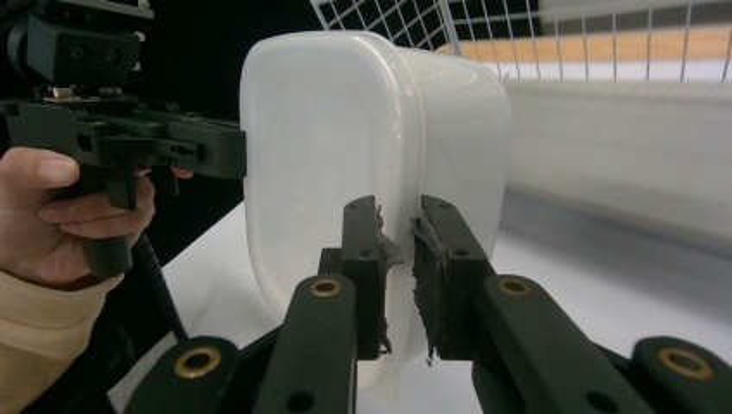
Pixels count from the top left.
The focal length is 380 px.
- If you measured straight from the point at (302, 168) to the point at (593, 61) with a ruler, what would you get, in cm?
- My estimate is 37.2 centimetres.
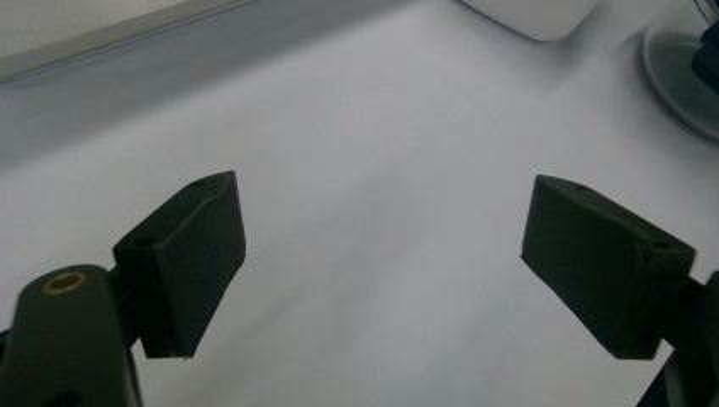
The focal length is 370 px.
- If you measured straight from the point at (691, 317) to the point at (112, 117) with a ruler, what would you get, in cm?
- My estimate is 22.2 centimetres.
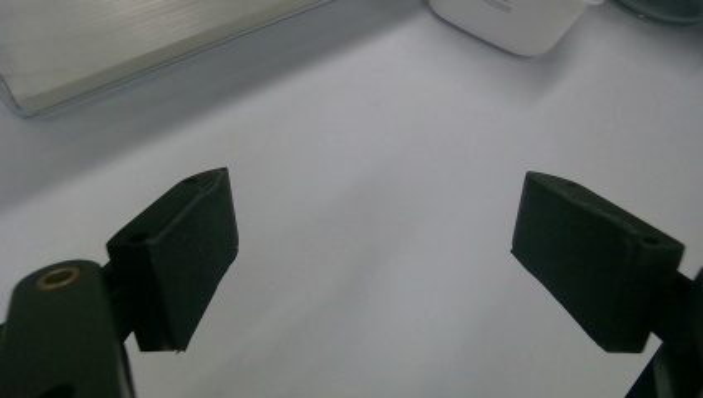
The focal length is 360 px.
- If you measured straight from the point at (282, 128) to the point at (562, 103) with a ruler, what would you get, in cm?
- My estimate is 20.3 centimetres.
